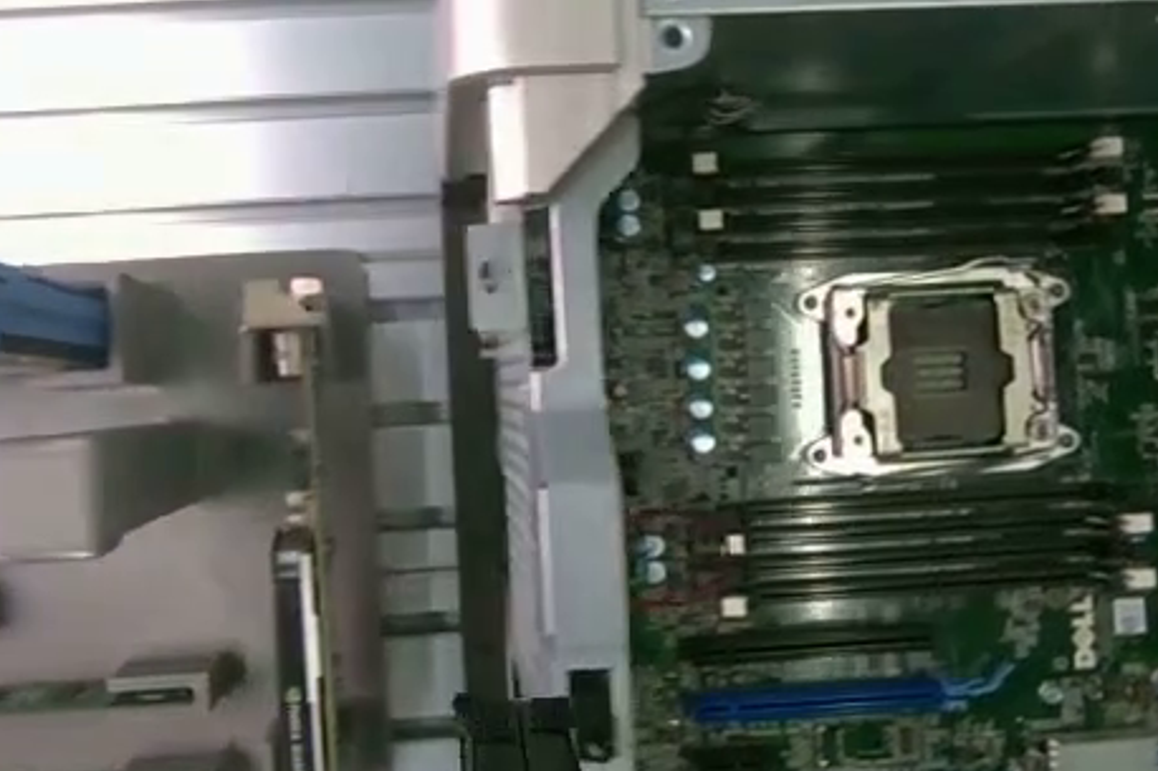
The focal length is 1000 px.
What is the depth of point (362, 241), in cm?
38.2
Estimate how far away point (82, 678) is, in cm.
36.4
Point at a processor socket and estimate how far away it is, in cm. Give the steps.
Pixel: (936, 355)
Edges: (824, 373), (1051, 364)
Apparent size = √((1051 − 824)² + (373 − 364)²) = 227 px
Real size ≈ 8.5 cm
Depth = focal length × real size ÷ apparent size = 1000 × 8.5 ÷ 227 = 37.4 cm
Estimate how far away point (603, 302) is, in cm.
36.5
